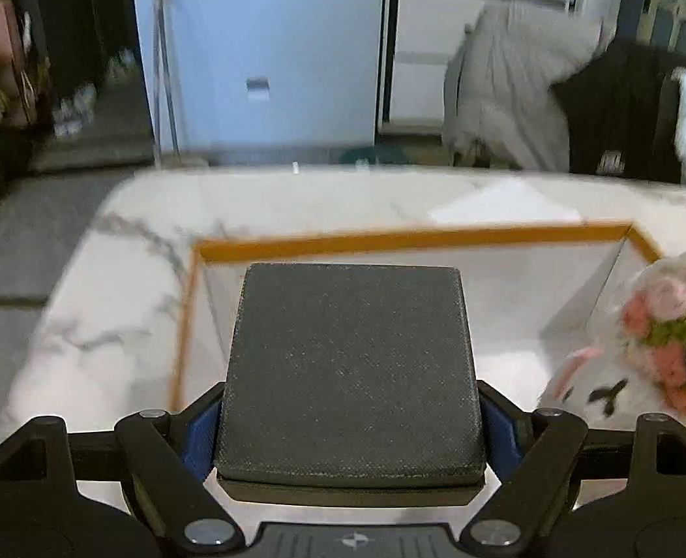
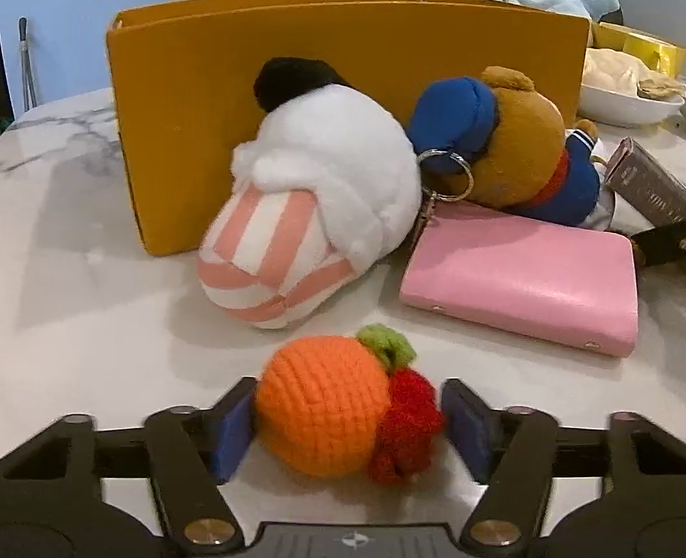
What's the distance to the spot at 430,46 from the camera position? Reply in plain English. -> Close to 216 mm.
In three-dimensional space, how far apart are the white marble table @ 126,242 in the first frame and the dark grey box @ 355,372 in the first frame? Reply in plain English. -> The distance is about 346 mm.
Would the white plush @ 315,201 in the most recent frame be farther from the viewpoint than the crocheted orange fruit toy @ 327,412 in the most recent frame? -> yes
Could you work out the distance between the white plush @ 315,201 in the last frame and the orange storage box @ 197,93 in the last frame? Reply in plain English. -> approx 76 mm
